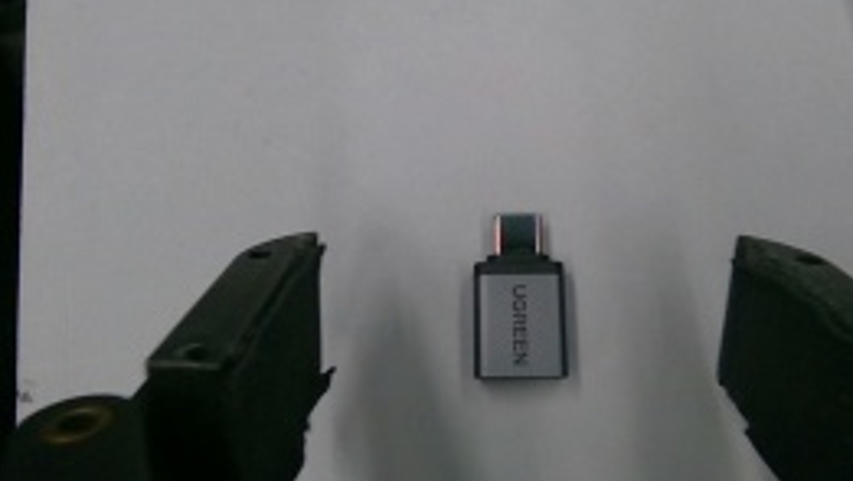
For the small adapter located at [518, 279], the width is 1.4 cm.
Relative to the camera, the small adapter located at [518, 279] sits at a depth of 11.1 cm.
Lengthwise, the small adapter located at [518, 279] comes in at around 2.6 cm.
